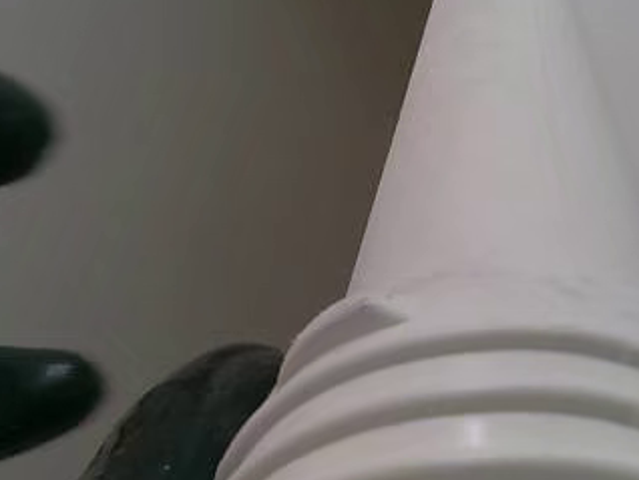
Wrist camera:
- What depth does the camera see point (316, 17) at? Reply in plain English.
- The z-distance from the camera to point (316, 17) is 0.875 m.
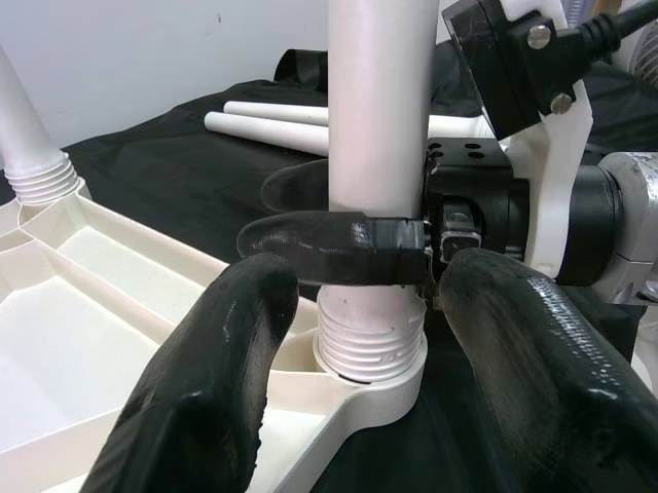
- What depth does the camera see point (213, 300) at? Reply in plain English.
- The z-distance from the camera to point (213, 300) is 0.072 m.
